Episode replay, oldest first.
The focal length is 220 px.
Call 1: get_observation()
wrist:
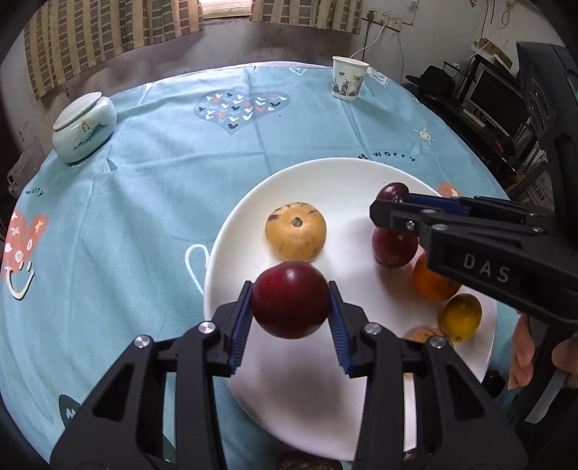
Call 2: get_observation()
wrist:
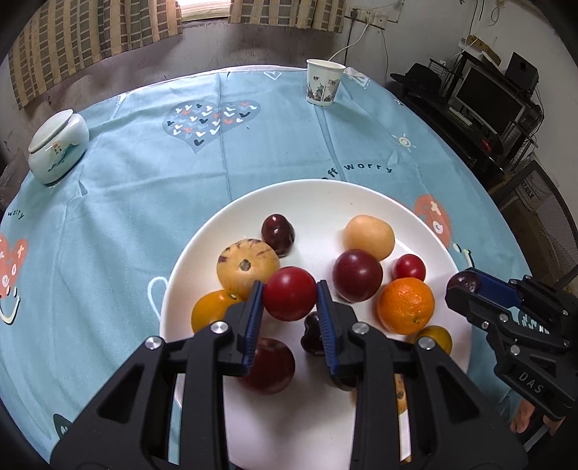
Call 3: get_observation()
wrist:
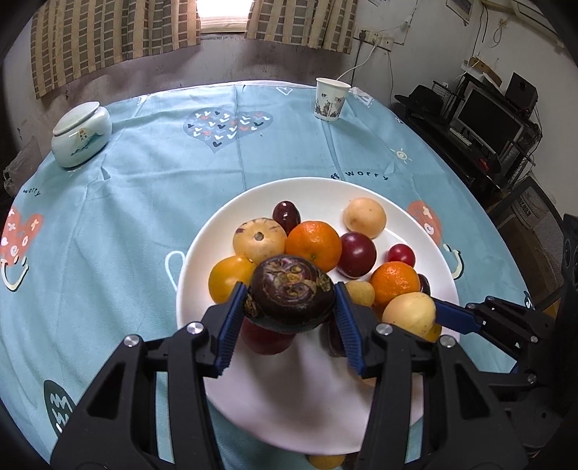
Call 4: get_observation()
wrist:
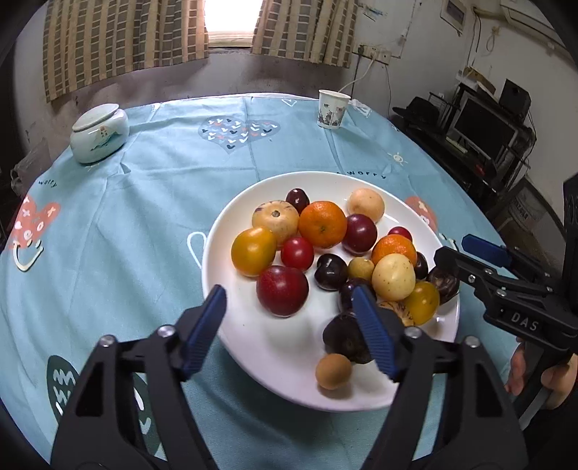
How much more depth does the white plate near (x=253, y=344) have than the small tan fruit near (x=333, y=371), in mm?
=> roughly 27 millimetres
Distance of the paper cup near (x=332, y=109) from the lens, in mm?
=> roughly 426 millimetres
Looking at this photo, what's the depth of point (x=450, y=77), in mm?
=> roughly 906 millimetres
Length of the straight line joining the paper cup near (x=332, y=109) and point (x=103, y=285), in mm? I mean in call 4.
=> roughly 501 millimetres
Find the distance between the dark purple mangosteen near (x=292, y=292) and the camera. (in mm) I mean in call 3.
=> roughly 104 millimetres
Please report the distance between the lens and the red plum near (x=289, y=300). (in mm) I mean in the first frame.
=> roughly 93 millimetres
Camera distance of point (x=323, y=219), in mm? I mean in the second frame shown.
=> roughly 206 millimetres
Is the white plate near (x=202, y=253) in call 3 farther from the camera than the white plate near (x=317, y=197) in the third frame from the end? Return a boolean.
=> false
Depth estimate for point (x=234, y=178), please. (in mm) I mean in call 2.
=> roughly 238 millimetres
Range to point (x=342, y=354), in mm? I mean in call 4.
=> roughly 139 millimetres
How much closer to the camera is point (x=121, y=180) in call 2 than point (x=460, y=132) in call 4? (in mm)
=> 822 millimetres
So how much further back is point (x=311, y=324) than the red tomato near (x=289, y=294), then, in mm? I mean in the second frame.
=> roughly 33 millimetres
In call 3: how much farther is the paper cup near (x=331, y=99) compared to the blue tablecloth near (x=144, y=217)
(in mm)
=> roughly 167 millimetres
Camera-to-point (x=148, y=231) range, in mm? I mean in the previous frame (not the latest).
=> roughly 202 millimetres
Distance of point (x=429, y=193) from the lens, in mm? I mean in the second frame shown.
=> roughly 265 millimetres
